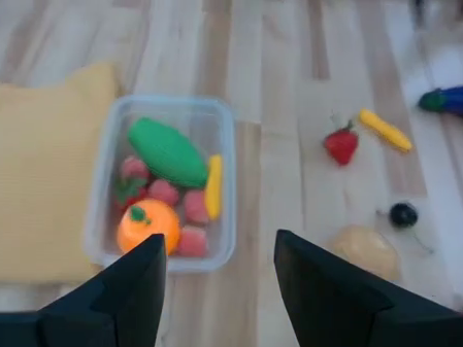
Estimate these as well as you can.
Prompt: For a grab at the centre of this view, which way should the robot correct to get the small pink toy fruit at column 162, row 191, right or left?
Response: left

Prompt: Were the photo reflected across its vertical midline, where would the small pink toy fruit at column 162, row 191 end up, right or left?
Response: right

